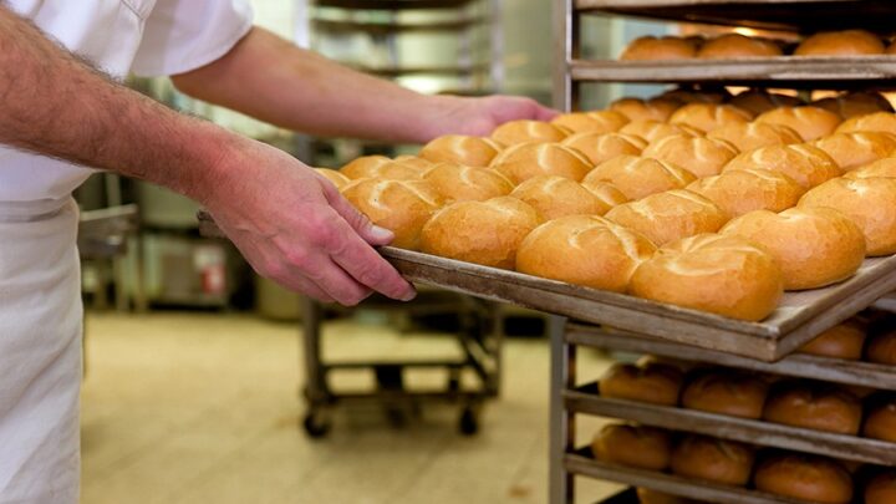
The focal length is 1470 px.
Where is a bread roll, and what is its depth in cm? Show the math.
Position in the image: (712, 276)
Endpoints: (636, 270), (783, 283)
Size in the image = sqrt((783 - 636)^2 + (283 - 270)^2) = 148 px
Physical size ≈ 10.0 cm
Distance from the camera = focal length * physical size / size in the image = 1470 * 10.0 / 148 = 99.3 cm
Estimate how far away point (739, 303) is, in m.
0.971
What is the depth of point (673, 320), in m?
0.969
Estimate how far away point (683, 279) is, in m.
0.999
